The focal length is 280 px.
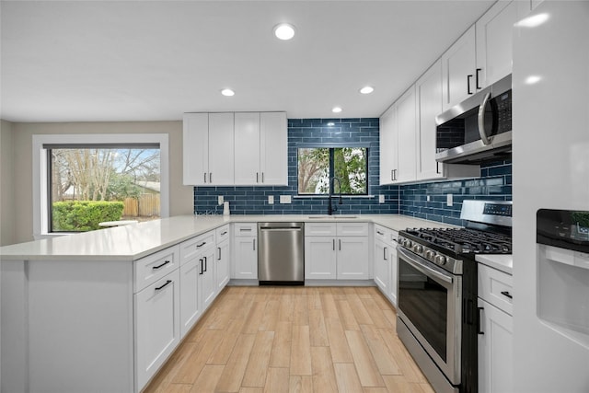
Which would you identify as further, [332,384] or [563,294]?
[332,384]

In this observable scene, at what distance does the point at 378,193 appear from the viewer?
4.21m

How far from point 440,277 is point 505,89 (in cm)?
107

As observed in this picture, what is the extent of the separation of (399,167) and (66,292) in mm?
3155

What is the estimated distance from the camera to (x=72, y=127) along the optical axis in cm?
432

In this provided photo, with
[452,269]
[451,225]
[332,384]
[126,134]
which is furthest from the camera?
[126,134]

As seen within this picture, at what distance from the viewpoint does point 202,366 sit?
1956 mm

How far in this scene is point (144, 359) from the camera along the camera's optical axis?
159cm

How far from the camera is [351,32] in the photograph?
198 cm

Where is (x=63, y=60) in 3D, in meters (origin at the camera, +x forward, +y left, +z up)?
(2.38, 1.96, 1.16)

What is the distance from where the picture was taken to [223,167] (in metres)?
3.93

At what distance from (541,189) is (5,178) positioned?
6113 millimetres

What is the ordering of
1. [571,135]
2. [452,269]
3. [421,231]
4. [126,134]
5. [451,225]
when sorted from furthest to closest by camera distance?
[126,134] → [451,225] → [421,231] → [452,269] → [571,135]

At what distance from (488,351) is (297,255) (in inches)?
97.0

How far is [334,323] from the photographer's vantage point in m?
2.60

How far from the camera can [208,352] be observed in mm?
2129

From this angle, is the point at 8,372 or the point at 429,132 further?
the point at 429,132

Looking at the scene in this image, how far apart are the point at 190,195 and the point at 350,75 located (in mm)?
2897

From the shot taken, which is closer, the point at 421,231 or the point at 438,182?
the point at 421,231

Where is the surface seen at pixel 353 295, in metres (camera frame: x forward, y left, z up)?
(3.32, -0.70, -1.18)

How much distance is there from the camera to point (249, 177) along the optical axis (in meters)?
3.92

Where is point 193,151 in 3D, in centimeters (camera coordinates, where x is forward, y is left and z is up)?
(393, 141, 63)

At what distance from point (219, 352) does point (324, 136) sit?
10.2 ft
